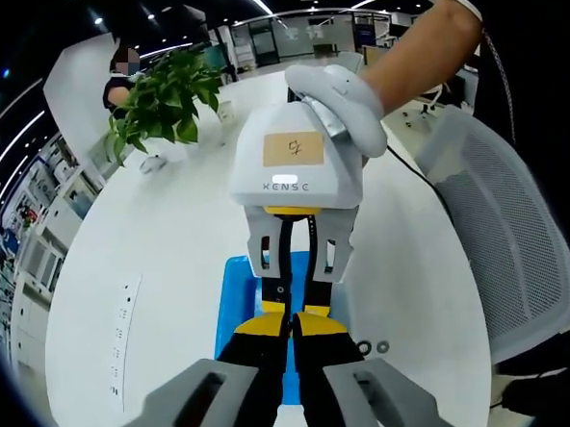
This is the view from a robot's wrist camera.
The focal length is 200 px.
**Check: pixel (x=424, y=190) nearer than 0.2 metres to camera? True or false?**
False

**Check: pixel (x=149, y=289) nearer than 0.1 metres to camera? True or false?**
False

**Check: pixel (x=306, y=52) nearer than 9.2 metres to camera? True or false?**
True

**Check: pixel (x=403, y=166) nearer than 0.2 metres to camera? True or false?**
False

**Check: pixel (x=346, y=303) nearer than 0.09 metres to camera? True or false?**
False

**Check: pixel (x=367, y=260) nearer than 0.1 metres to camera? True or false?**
False

